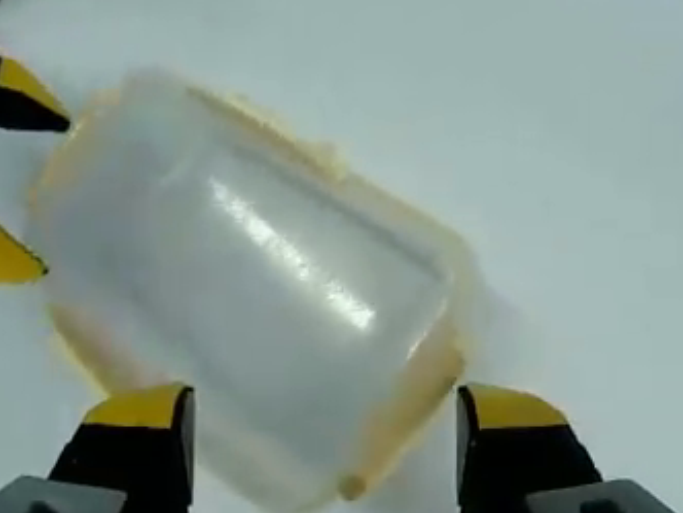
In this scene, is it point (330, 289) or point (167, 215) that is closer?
point (330, 289)

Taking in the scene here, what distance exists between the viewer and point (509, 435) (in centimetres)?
8.7

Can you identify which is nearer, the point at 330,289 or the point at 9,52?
the point at 330,289

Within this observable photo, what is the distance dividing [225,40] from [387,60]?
0.107 metres

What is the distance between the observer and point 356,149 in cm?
21.5

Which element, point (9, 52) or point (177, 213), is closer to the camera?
point (177, 213)

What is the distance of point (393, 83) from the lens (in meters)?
0.219

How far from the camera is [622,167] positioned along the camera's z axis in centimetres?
18.9

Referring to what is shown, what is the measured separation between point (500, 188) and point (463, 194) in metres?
0.019

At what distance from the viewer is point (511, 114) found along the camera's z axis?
0.670 feet

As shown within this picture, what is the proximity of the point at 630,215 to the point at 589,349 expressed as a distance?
6.9 cm

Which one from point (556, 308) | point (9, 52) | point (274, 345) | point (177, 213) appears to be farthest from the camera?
point (9, 52)

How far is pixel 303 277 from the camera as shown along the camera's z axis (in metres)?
0.208

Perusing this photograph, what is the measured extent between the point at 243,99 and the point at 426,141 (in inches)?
4.20

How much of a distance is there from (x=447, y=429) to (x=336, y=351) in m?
0.063

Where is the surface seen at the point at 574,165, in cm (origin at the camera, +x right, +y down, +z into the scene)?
(11.8, -4.1, 19.4)

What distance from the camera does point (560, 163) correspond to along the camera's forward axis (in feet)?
0.641

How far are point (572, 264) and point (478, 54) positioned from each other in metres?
0.123

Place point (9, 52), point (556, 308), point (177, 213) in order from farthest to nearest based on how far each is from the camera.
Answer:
point (9, 52) → point (177, 213) → point (556, 308)

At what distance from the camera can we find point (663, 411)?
0.537 feet

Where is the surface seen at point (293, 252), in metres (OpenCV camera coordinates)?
(-0.023, -0.002, 0.211)

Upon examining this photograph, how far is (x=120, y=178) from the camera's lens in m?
0.239

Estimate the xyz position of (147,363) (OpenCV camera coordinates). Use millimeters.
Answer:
(-102, 61, 213)
